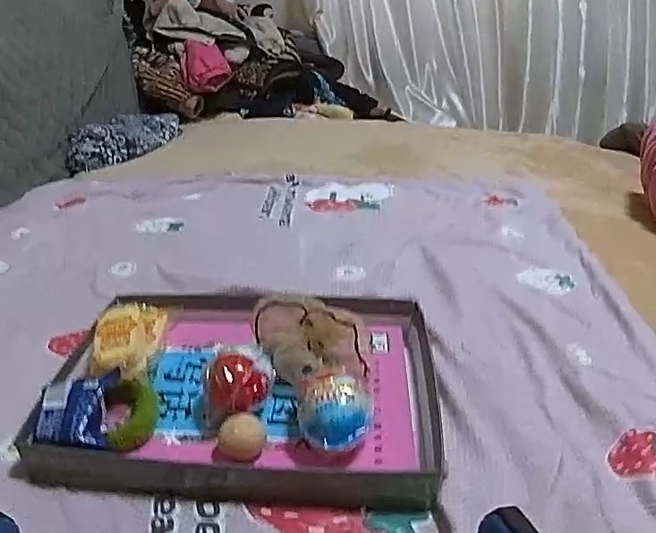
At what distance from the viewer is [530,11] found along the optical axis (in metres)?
2.390

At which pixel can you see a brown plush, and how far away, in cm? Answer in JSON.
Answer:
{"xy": [310, 332], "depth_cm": 45.4}

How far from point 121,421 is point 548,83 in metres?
2.712

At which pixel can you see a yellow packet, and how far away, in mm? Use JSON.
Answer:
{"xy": [124, 336], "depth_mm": 432}

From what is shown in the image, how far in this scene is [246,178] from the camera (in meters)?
0.985

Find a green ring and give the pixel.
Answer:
(138,415)

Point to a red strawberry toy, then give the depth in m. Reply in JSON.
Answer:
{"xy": [239, 381], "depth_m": 0.390}

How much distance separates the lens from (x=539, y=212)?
854 mm

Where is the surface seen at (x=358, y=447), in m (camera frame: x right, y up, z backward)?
(0.024, -0.129, -0.380)

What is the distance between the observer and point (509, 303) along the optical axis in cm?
57.0

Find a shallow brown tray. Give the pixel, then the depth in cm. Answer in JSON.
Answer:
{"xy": [232, 486], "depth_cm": 33.3}

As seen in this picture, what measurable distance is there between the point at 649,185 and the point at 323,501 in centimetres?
85.1

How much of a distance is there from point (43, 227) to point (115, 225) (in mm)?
128

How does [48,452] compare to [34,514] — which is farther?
[48,452]

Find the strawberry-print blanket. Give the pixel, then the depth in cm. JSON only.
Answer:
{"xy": [507, 303], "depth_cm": 57.0}

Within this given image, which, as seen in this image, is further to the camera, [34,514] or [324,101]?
[324,101]

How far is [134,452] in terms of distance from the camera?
37.2 centimetres

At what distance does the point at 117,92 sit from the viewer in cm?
160.5

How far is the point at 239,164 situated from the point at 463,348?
2.640 feet

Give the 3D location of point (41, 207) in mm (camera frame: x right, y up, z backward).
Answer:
(-498, 119, -878)

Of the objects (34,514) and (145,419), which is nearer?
(34,514)

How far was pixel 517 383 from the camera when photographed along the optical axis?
1.486 feet

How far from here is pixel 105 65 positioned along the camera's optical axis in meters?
1.510
